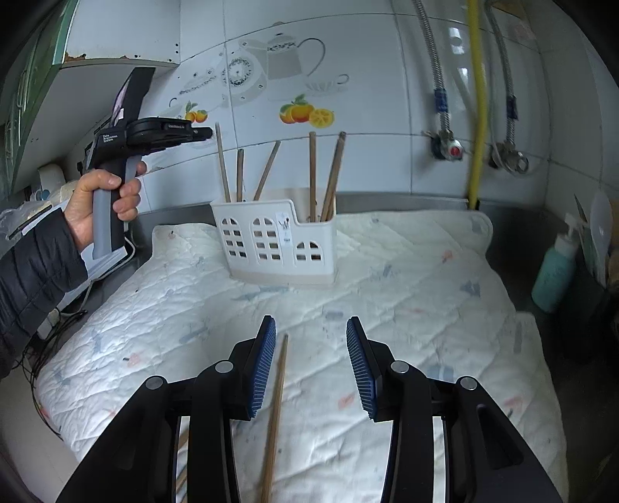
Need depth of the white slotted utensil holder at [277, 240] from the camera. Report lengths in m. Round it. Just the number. 0.35
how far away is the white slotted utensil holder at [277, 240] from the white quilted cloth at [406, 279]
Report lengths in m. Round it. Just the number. 0.21
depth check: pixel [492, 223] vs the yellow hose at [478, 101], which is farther pixel [492, 223]
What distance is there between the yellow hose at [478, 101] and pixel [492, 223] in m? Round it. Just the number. 0.23
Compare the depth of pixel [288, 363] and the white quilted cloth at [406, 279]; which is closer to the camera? pixel [288, 363]
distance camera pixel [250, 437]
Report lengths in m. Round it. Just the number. 0.17
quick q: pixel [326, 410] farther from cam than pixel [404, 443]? yes
